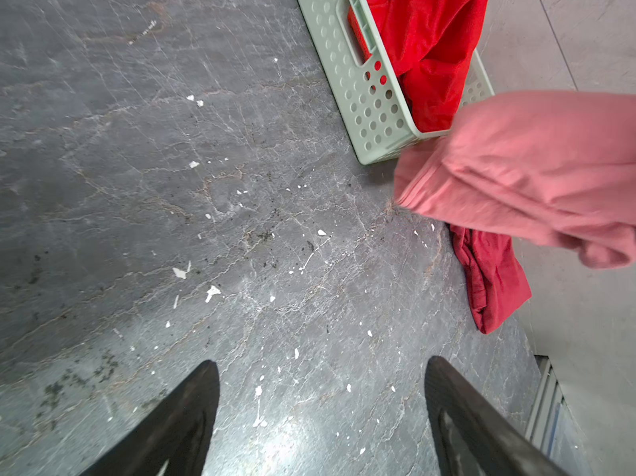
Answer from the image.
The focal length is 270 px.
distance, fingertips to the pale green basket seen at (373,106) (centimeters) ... 26
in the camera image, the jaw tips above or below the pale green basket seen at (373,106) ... below
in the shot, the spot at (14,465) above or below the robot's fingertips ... below
